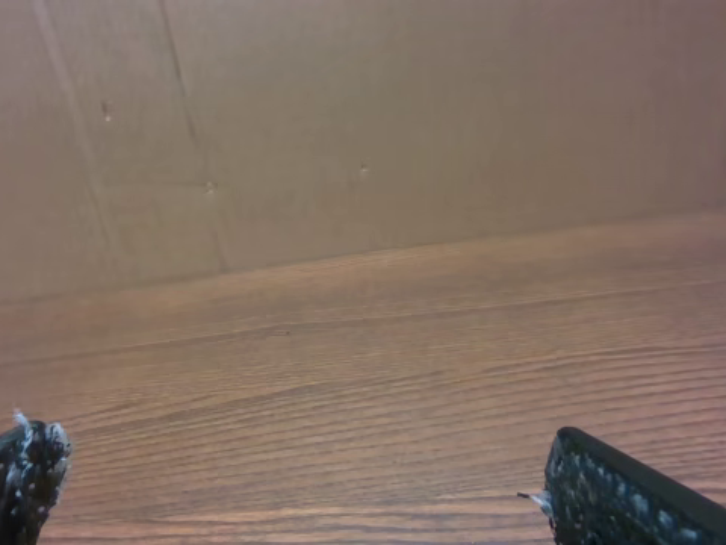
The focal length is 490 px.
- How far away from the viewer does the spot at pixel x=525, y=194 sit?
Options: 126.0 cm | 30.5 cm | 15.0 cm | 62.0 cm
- 62.0 cm
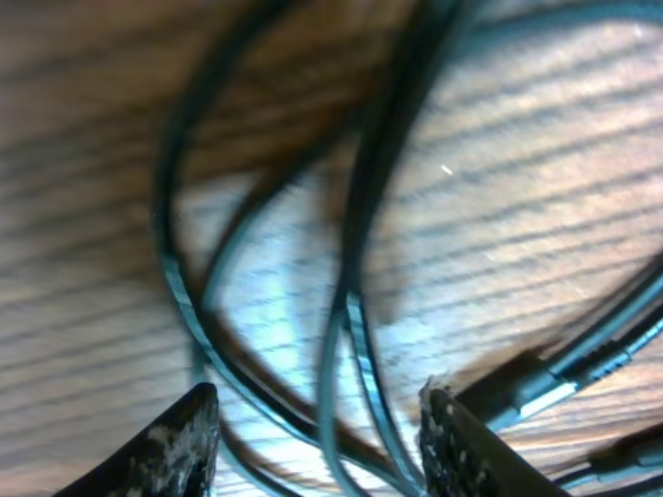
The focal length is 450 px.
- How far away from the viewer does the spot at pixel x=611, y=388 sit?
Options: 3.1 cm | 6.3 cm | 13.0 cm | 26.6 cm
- 13.0 cm
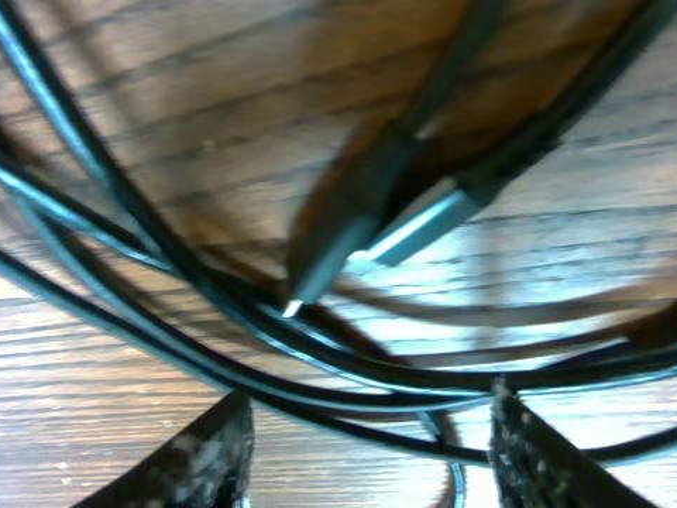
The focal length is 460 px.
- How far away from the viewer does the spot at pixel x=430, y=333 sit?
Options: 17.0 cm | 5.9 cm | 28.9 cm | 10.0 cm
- 10.0 cm
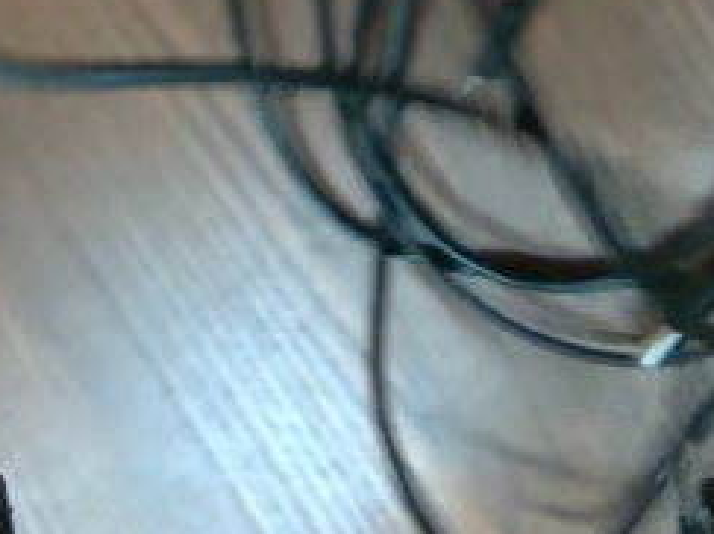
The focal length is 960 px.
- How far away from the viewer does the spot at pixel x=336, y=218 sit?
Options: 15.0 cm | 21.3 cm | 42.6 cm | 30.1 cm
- 30.1 cm
